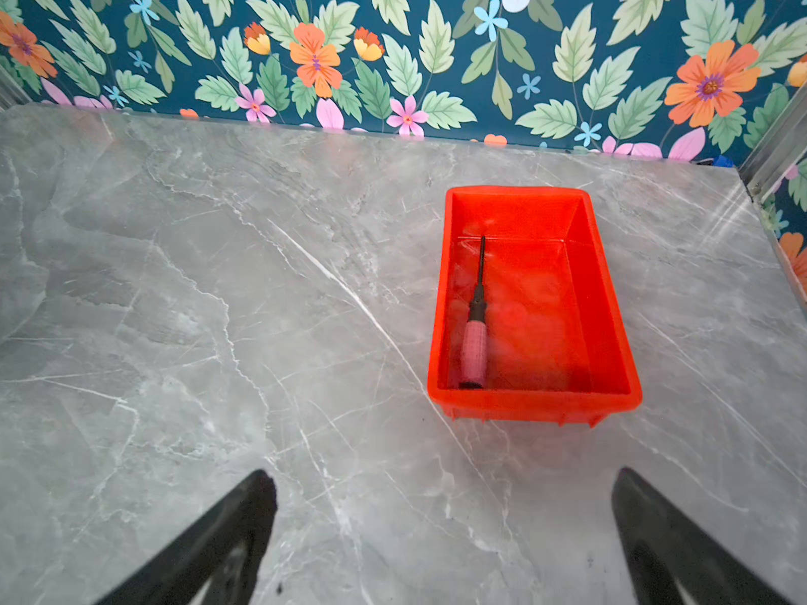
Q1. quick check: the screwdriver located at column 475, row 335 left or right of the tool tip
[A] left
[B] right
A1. B

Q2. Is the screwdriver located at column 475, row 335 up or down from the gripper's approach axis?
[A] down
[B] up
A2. A

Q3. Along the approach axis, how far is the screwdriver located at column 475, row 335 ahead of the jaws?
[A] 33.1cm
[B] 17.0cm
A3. B

